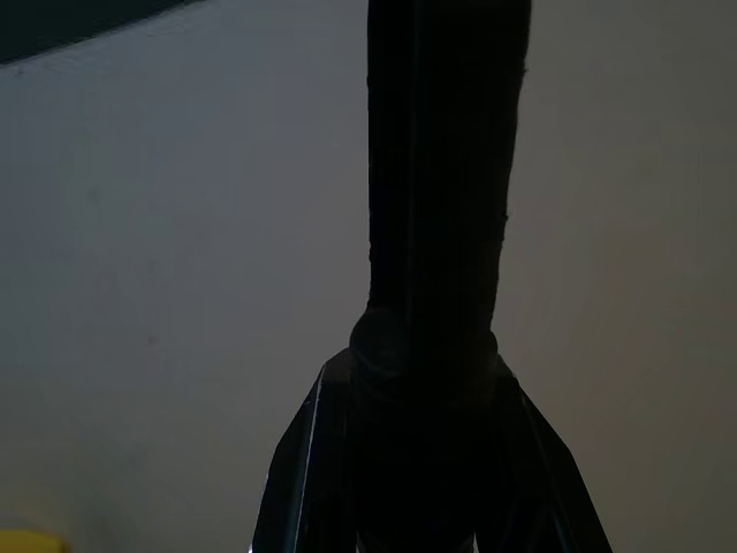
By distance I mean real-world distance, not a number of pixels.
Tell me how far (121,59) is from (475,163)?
0.350m

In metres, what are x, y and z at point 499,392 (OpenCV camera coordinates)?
(0.022, 0.021, 0.078)

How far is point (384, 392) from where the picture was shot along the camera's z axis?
0.220 ft

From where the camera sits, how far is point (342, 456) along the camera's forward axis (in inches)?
2.60

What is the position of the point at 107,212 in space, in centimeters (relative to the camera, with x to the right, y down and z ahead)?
(-22.0, -4.8, 39.4)

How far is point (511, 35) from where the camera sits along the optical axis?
0.055m

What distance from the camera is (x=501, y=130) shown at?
60mm

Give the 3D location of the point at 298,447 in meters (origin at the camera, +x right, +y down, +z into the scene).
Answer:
(-0.010, 0.026, 0.069)

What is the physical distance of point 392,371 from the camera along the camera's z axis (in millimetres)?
66

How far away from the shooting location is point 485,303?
0.065 m

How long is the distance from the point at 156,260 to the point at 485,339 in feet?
1.236

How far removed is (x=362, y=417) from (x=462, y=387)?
1.6 cm

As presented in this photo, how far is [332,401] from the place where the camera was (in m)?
0.075

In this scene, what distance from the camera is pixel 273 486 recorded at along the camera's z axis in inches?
2.56

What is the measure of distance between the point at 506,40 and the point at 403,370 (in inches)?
1.72

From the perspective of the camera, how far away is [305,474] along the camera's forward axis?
2.54 inches

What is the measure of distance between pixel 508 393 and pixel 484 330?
0.058 ft
